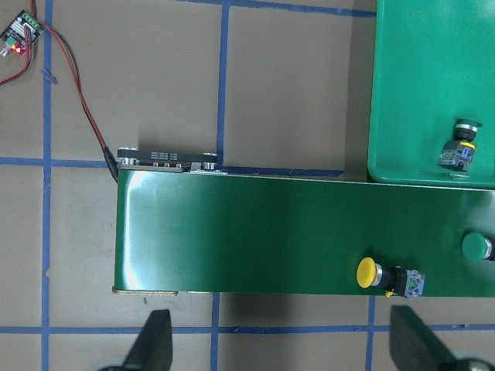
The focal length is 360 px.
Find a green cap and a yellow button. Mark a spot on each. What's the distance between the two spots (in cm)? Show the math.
Green cap: at (475, 246), depth ≈ 47.1 cm
Yellow button: at (366, 270), depth ≈ 45.6 cm
Gap across the image ≈ 15.0 cm
Depth gap = 47.1 - 45.6 = 1.5 cm
Total distance = sqrt(gap across the image^2 + depth gap^2) = sqrt(15.0^2 + 1.5^2) = 15.1 cm
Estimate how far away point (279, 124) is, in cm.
52.8
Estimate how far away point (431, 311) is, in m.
0.565
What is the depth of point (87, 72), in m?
0.498
